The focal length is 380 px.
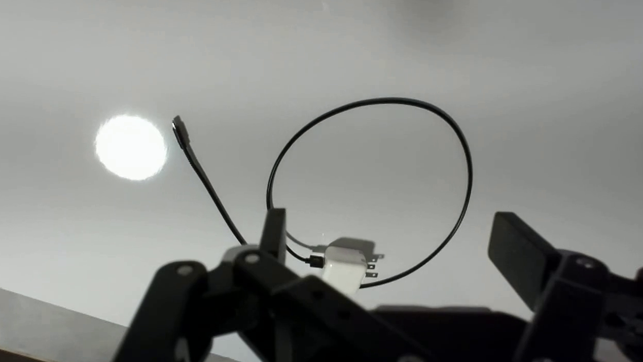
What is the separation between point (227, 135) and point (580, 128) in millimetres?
342

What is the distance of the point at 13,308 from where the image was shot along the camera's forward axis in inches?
16.46

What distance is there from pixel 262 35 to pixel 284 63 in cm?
2.7

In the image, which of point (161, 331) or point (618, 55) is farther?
point (618, 55)

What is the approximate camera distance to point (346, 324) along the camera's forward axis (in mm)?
82

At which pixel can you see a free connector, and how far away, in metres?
(179,134), 0.333 metres

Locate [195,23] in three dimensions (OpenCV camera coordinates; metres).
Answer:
(-0.098, -0.122, 0.295)

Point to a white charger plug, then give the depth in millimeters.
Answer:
(344, 270), 404 millimeters

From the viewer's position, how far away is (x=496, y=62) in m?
0.330

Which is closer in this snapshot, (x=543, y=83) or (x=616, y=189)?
(x=543, y=83)

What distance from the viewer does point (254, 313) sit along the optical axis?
0.116 m

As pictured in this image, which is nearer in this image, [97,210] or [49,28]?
[49,28]

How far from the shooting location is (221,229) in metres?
0.393

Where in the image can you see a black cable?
[470,169]

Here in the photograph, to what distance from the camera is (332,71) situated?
1.058ft

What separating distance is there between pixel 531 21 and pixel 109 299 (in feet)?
1.656

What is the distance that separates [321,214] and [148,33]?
22.6 cm

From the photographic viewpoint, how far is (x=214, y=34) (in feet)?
0.983

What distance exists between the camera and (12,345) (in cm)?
44.8

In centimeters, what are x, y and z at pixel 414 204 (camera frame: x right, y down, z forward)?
(9.9, 2.5, 40.1)
